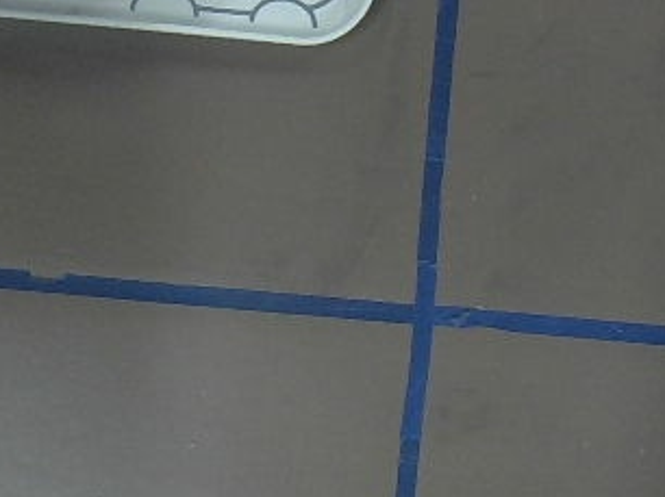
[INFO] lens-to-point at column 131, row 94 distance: 0.50 m.
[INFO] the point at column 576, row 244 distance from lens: 0.50 m.
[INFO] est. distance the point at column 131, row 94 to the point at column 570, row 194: 0.22 m.
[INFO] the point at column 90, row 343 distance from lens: 0.49 m.
